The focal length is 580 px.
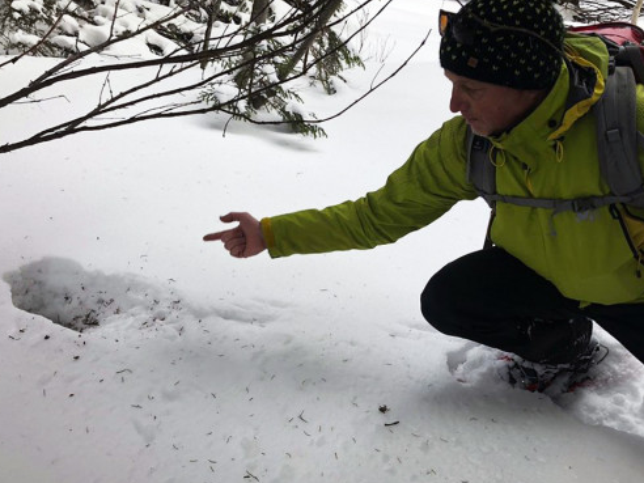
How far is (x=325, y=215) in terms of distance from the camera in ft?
7.19

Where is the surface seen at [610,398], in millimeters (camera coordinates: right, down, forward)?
(1125, 612, 2261)

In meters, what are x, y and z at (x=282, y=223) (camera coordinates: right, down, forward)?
(-0.15, -0.07, 2.16)

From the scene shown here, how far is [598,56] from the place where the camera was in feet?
5.75

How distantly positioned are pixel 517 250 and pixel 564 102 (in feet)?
2.09

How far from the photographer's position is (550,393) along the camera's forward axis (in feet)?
7.52

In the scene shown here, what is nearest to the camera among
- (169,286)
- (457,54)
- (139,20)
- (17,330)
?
(457,54)

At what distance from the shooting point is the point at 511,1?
5.32ft

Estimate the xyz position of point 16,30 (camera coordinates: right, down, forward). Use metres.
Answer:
(-3.14, -2.16, 5.95)

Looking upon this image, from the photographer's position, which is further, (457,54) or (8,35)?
(8,35)

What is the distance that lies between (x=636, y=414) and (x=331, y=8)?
2.01m

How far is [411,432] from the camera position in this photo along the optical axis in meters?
1.97

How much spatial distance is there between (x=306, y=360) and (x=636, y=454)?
3.91 ft

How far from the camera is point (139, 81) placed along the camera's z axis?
17.2ft

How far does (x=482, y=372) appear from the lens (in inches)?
93.7

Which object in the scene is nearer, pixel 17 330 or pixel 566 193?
pixel 566 193

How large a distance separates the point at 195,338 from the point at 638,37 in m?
1.99

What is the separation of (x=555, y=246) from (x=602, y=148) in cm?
37

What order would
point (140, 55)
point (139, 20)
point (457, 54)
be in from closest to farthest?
point (457, 54)
point (140, 55)
point (139, 20)

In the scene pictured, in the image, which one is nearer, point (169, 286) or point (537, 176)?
point (537, 176)

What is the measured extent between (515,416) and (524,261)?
572 millimetres

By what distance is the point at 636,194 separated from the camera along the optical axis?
5.69ft

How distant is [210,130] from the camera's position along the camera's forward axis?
4649mm
